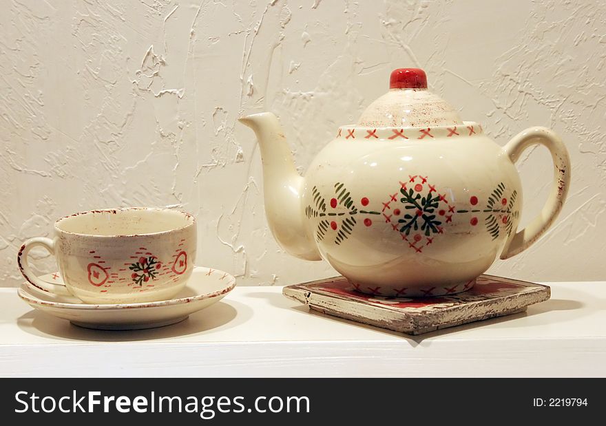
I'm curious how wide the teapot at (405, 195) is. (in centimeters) About 22 cm.
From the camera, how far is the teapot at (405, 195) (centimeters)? About 77 cm.
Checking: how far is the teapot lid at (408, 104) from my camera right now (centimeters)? About 81 cm.
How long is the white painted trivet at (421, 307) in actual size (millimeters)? About 193 mm.
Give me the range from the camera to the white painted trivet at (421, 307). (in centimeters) About 78 cm.
